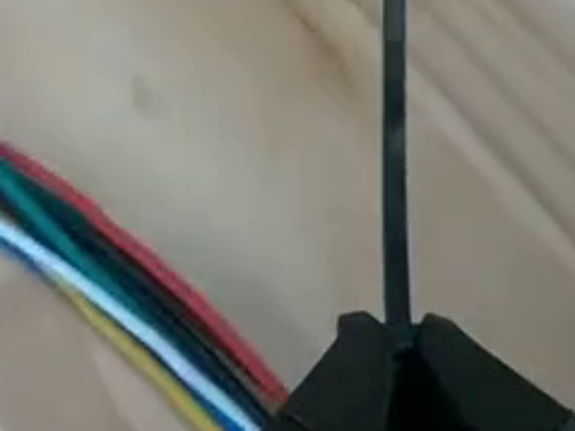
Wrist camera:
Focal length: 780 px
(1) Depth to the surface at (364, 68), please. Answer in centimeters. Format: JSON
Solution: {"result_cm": 17.9}
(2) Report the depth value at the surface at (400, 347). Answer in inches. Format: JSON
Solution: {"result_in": 3.7}
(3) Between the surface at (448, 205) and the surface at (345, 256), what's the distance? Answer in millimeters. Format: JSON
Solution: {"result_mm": 26}
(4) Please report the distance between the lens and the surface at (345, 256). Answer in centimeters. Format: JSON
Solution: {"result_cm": 15.8}
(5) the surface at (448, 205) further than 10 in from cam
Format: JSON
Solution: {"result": false}
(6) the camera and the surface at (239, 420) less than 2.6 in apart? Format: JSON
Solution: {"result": false}
